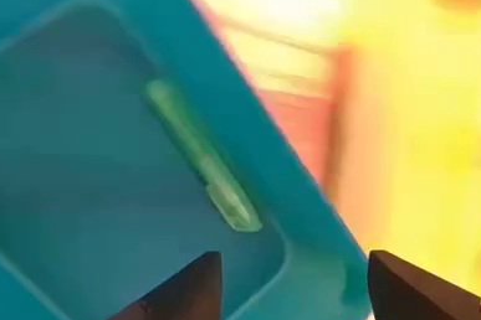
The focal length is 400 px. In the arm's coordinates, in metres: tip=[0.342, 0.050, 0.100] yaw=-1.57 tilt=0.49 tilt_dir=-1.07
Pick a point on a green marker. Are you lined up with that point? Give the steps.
Green marker: at (224, 190)
Spot straight below the gripper: (192, 216)
Error right in the picture ≈ 0.014 m
Error up in the picture ≈ 0.014 m
Picture right, in the arm's axes = (cos(yaw), sin(yaw)) = (cos(-1.57), sin(-1.57)) = (0.001, -1.000)
Picture up, in the arm's axes = (-sin(yaw), cos(yaw)) = (1.000, 0.001)
Move = error right × picture right + error up × picture up = 0.014 × (0.001, -1.000) + 0.014 × (1.000, 0.001) = (0.014, -0.014) m
Target = tip + move = (0.342, 0.050) + (0.014, -0.014) = (0.356, 0.036) m
Length of the move = √(0.014² + (-0.014)²) = 0.01980 m
Lined up (within 0.02 m)? 0.01980 < 0.02, so yes
